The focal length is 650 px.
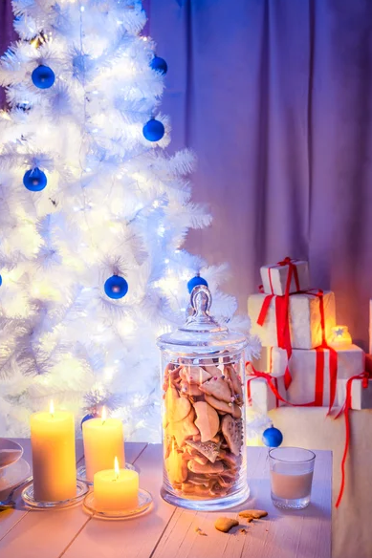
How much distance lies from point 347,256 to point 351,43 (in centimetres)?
74

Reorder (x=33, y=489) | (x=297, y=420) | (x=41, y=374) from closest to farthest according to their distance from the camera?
(x=33, y=489), (x=41, y=374), (x=297, y=420)

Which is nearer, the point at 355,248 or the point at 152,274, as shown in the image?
the point at 152,274

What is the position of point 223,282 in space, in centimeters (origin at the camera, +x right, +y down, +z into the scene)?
(14, 1, 242)

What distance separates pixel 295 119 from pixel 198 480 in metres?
1.58

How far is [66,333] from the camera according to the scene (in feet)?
6.17

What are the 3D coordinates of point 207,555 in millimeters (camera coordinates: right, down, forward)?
(30, 392, 926)

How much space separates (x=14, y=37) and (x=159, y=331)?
136 centimetres

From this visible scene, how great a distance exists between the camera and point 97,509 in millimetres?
1064

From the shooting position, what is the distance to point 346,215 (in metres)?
2.32

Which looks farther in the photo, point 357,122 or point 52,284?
point 357,122

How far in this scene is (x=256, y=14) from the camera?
232 centimetres

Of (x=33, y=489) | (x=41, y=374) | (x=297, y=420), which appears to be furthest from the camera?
(x=297, y=420)

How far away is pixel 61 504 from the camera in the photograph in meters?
1.10

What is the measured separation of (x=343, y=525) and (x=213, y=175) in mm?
1286

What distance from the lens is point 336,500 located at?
2.10 meters

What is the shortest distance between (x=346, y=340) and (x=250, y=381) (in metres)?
0.37

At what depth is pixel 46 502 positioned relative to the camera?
1.11 metres

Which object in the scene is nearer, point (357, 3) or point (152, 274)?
point (152, 274)

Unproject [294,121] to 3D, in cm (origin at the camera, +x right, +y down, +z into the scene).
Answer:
(38, -56, 233)

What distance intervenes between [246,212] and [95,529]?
157cm

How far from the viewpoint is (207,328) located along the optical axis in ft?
3.74

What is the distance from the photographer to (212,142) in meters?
2.40
